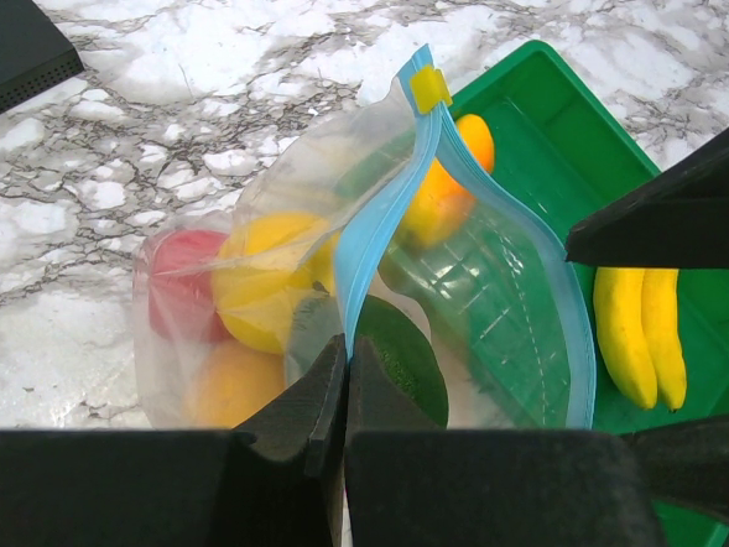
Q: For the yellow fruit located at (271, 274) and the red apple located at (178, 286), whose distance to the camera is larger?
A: the red apple
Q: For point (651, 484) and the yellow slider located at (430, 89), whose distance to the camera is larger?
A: the yellow slider located at (430, 89)
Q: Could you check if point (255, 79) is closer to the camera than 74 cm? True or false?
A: true
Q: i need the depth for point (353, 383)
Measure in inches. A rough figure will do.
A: 4 in
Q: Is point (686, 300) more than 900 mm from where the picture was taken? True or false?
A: false
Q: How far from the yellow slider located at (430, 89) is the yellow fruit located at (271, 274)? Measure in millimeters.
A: 116 mm
